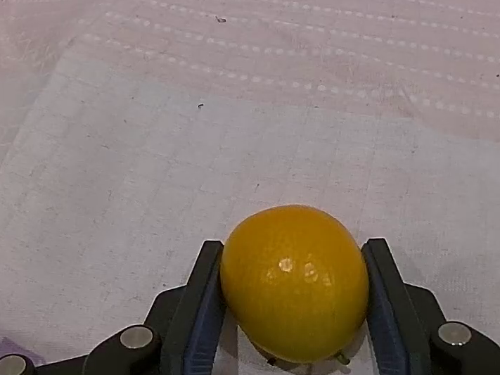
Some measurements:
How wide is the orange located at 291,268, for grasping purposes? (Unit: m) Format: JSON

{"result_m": 0.035}

